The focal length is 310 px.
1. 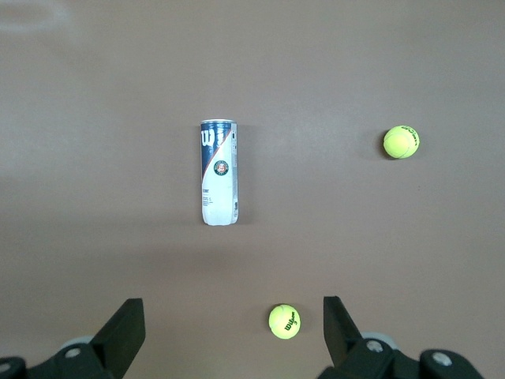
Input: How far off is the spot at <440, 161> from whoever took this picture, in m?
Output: roughly 0.65 meters
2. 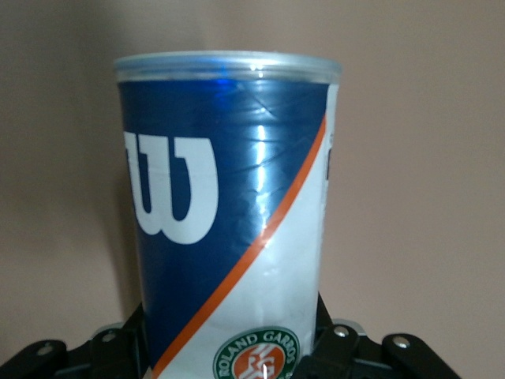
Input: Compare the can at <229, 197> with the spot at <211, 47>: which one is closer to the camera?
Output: the can at <229, 197>
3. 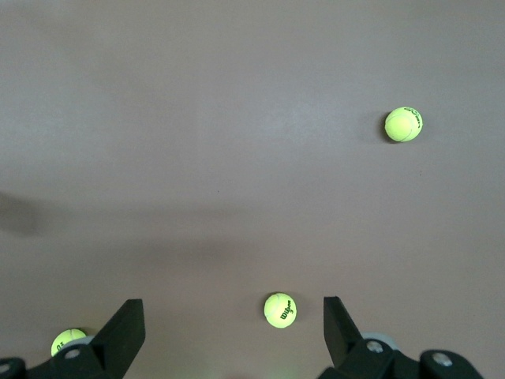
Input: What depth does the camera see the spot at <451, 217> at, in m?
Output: roughly 0.65 meters
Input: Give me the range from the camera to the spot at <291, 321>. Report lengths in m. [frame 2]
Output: roughly 0.11 meters
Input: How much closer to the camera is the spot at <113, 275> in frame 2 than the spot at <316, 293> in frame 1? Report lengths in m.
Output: 0.49 meters
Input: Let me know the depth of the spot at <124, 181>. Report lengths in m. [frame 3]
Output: roughly 0.64 meters
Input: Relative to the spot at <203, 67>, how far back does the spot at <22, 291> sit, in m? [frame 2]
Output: roughly 0.10 meters
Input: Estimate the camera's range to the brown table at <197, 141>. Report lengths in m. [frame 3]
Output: roughly 0.63 meters
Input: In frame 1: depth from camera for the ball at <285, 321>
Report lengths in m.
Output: roughly 0.63 meters
